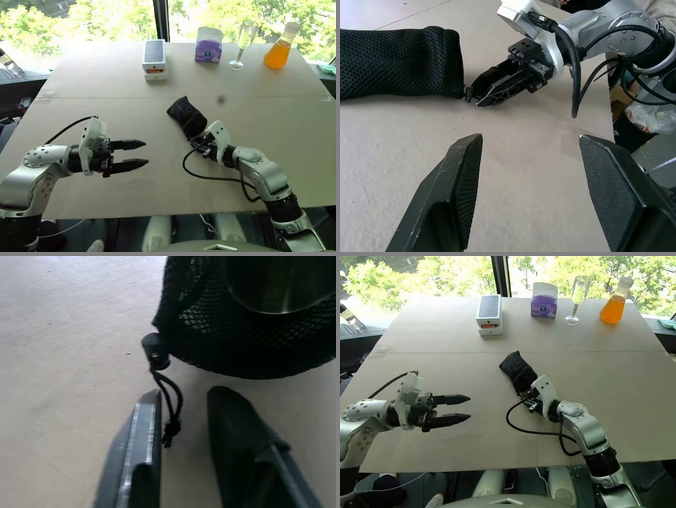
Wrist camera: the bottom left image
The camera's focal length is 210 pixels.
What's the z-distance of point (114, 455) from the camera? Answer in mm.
The depth is 60 mm.
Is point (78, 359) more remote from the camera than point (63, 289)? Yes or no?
no
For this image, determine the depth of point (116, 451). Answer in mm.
The depth is 61 mm.
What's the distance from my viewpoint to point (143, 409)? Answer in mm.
Depth: 76 mm.
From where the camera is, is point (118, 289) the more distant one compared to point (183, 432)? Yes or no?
yes
